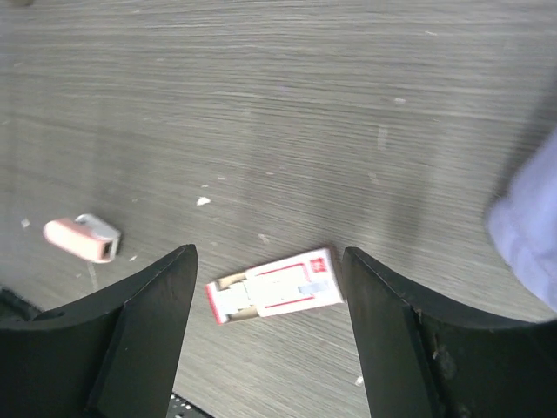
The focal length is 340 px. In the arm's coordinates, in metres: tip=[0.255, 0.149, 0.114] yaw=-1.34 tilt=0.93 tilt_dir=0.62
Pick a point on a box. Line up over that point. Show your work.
Box: at (297, 283)
Spot straight below the gripper: (336, 233)
Gap right in the image ≈ -0.026 m
Gap up in the image ≈ -0.037 m
Image right, in the arm's axes = (cos(yaw), sin(yaw)) = (cos(-1.34), sin(-1.34)) = (0.229, -0.973)
Image up, in the arm's axes = (-sin(yaw), cos(yaw)) = (0.973, 0.229)
Move = gap right × image right + gap up × image up = -0.026 × (0.229, -0.973) + (-0.037) × (0.973, 0.229) = (-0.042, 0.017) m
New position = tip + move = (0.255, 0.149) + (-0.042, 0.017) = (0.213, 0.166) m
Distance to move = √((-0.042)² + 0.017²) = 0.045 m
Lined up before moving (within 0.02 m)? 0.045 ≥ 0.02, so no
